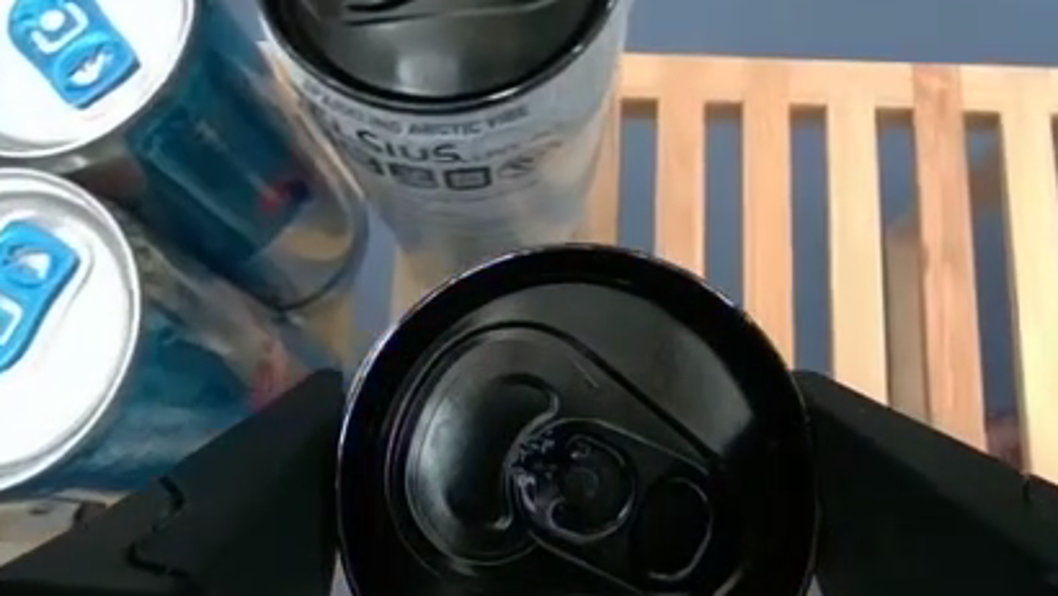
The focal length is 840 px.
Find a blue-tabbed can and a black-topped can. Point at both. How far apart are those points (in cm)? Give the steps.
Blue-tabbed can: pixel (45, 357), depth ~ 12.4 cm
Black-topped can: pixel (576, 499), depth ~ 9.2 cm
Offset across the image ~ 7.7 cm
Depth offset = 12.4 - 9.2 = 3.2 cm
Distance = sqrt(offset across the image**2 + depth offset**2) = sqrt(7.7**2 + 3.2**2) = 8.3 cm
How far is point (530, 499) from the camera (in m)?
0.091
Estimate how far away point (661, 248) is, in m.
0.281
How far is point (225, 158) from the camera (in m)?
0.162
